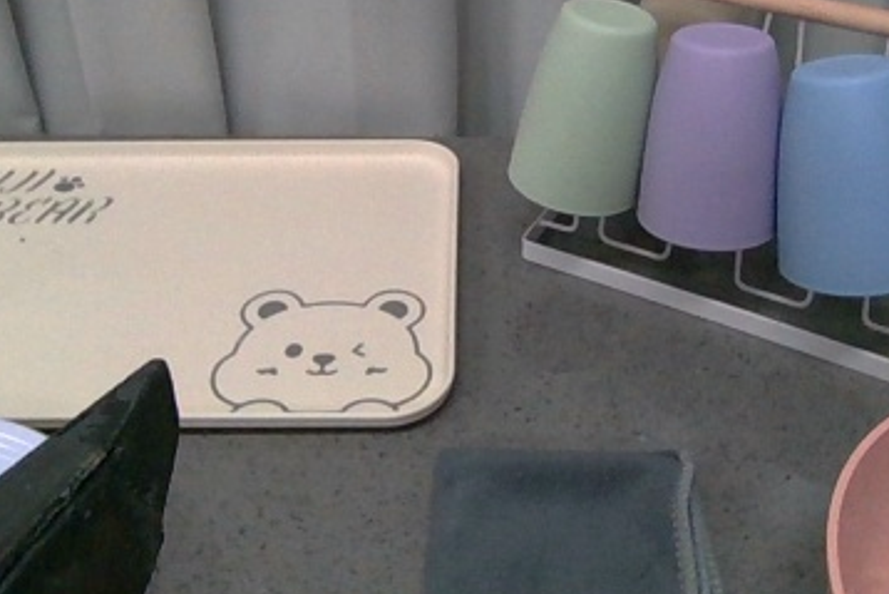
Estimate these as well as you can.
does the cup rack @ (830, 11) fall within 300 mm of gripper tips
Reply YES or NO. NO
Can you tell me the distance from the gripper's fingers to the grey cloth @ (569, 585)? approx. 339 mm
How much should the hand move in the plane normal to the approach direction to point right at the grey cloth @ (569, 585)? 27 mm to the right and 281 mm down
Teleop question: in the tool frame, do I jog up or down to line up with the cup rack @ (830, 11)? down
